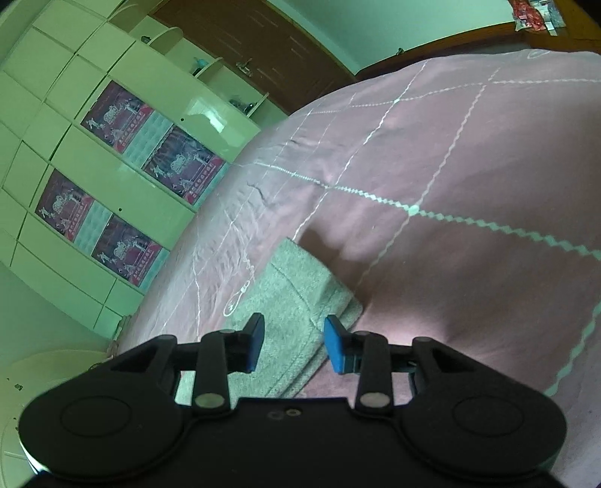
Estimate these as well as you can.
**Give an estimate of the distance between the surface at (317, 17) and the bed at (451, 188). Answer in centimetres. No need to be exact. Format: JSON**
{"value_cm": 284}

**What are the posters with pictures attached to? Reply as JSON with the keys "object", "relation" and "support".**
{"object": "posters", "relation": "on", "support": "pale green cabinet fronts"}

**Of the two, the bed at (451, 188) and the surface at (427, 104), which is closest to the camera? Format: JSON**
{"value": "bed at (451, 188)"}

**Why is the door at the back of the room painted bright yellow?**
It isn't yellow; the door is dark brown.

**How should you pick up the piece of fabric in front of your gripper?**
Pinch a raised fold between the fingertips and lift gently, without catching the sheet underneath.

